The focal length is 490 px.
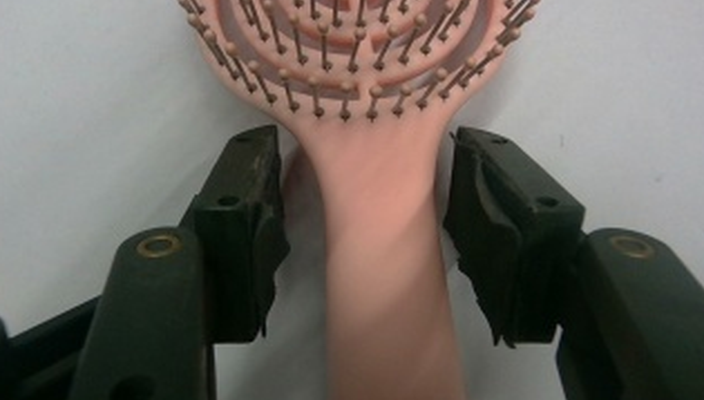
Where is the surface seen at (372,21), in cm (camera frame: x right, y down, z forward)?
(0.3, -3.1, 8.3)

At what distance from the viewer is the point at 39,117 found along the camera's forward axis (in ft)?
0.356

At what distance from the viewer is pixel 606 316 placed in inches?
2.47

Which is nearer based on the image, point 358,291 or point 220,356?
point 358,291

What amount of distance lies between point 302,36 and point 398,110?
0.022 metres

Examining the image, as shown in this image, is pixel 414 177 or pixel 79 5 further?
pixel 79 5

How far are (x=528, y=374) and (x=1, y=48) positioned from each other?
0.141 metres

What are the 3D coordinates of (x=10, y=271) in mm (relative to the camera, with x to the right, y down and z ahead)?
(-76, 16, 105)

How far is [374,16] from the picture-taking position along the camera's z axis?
8.4 centimetres

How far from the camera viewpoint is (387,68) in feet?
0.272

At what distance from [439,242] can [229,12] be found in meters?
0.055

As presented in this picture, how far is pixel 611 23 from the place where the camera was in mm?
114

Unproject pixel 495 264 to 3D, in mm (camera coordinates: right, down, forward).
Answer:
(23, 10, 80)

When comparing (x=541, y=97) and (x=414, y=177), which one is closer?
(x=414, y=177)

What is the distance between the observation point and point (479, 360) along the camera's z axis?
107 mm

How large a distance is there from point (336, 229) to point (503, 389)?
0.057 meters

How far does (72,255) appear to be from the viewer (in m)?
0.106

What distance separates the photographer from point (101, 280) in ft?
0.346

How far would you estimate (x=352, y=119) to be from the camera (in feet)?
0.268

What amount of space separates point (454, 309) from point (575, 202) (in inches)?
1.69
